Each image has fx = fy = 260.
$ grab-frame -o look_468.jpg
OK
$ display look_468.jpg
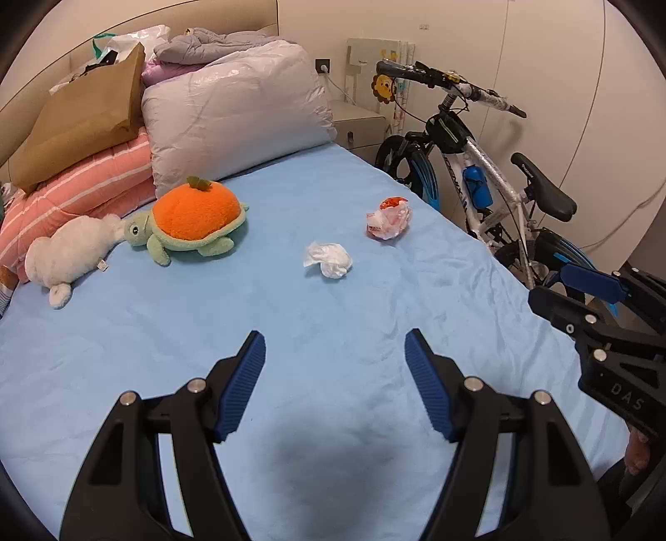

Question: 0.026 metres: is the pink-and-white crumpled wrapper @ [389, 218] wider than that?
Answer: Yes.

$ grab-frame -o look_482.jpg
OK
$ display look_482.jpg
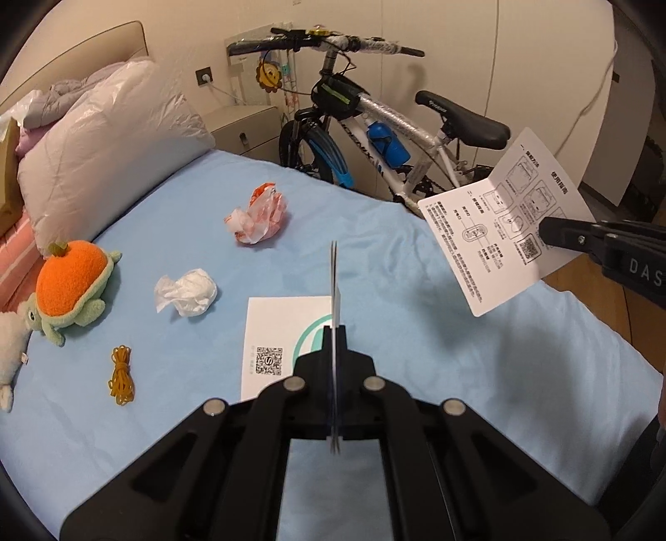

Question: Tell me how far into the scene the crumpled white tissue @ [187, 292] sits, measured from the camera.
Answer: 0.250 metres.

